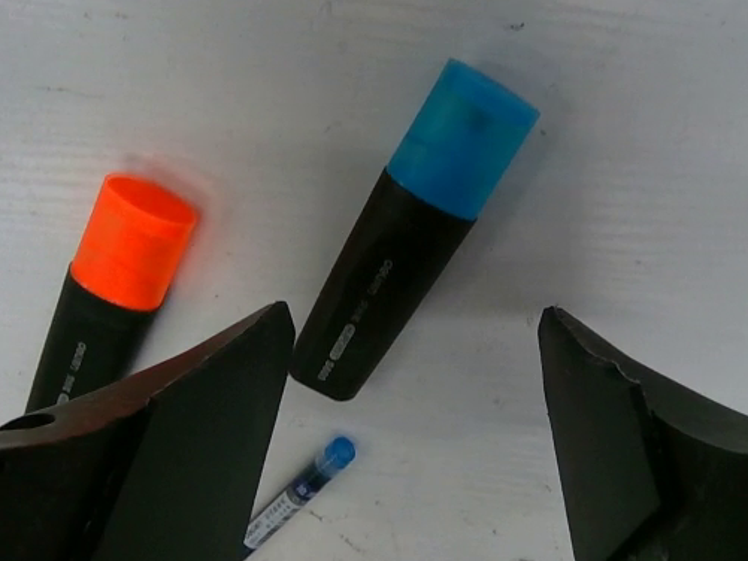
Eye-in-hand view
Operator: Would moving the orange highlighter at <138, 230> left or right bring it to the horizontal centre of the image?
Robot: right
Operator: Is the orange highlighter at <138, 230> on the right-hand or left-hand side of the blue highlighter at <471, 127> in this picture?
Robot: left
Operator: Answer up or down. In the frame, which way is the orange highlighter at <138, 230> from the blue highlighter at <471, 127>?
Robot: down
